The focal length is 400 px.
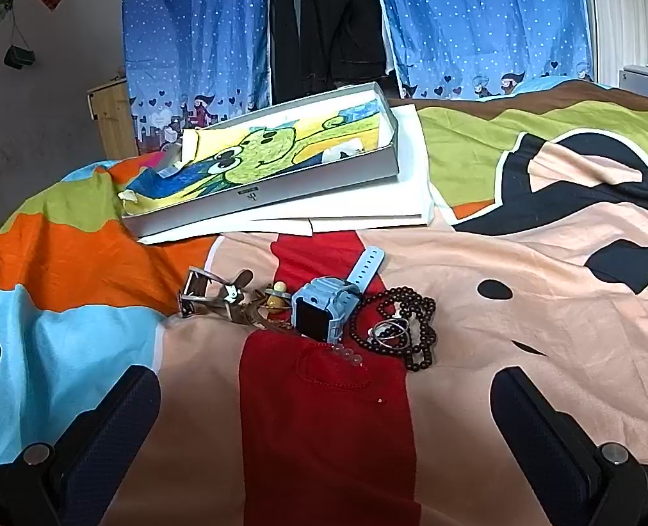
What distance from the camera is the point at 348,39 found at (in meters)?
1.140

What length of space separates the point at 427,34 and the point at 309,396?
1.146 m

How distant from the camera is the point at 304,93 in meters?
1.233

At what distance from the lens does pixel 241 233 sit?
1.406 feet

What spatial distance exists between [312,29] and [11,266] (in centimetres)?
108.5

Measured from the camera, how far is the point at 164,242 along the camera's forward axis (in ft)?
1.526

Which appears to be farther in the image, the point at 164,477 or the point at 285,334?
the point at 285,334

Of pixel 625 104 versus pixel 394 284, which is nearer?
pixel 394 284

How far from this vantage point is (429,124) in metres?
0.505

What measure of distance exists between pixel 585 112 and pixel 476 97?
691mm

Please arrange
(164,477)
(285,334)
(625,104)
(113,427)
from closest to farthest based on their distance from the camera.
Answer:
(113,427)
(164,477)
(285,334)
(625,104)

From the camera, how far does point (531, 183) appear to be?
39.9cm

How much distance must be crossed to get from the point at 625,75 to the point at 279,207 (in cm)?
124.4

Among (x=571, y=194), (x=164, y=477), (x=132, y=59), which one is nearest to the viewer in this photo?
(x=164, y=477)

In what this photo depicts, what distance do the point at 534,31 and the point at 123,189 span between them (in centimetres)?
116.2

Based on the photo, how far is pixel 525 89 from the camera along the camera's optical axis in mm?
691

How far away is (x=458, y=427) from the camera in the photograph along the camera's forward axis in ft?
0.635

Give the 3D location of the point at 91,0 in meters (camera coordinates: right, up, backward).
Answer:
(-1.653, 1.856, -1.962)

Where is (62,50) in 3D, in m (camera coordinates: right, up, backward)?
(-1.698, 1.370, -1.852)

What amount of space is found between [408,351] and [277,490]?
136 mm

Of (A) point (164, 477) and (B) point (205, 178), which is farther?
(B) point (205, 178)

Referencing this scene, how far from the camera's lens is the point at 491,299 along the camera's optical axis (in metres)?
0.280

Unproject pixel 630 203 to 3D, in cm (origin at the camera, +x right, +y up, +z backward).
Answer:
(34.7, 6.6, -34.3)
